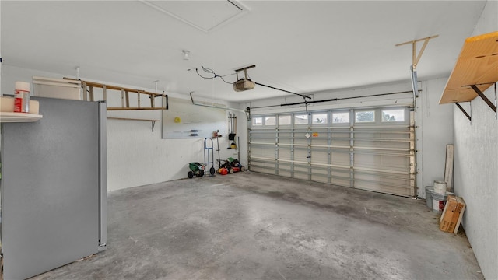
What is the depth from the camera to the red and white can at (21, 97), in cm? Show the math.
Opposite edges: (22, 81), (21, 112)
Actual size parallel to the image plane ≈ 26.2 cm
Apparent size = √((22 - 21)² + (112 - 81)²) = 31 px
Focal length ≈ 210 px
Depth = focal length · actual size / apparent size = 210 · 26.2 / 31 = 177.5 cm
